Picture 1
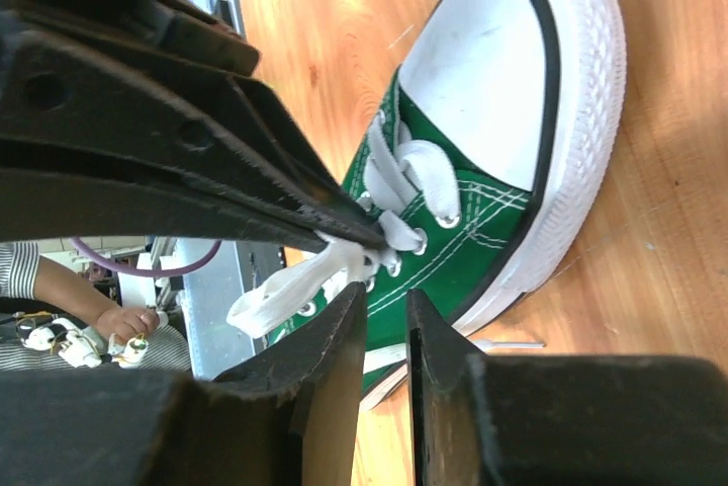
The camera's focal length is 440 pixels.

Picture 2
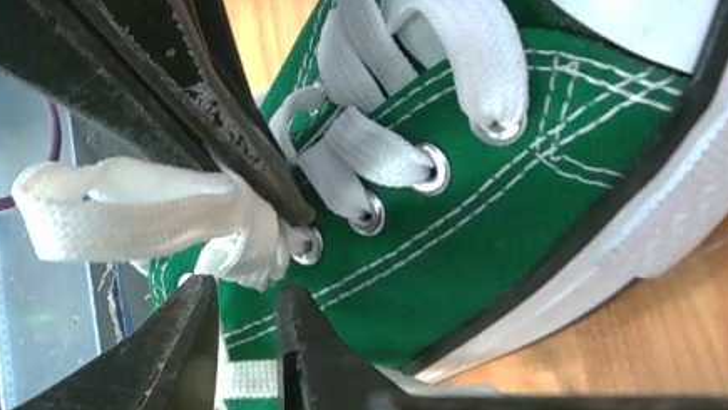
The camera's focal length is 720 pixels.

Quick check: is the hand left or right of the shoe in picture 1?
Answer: left
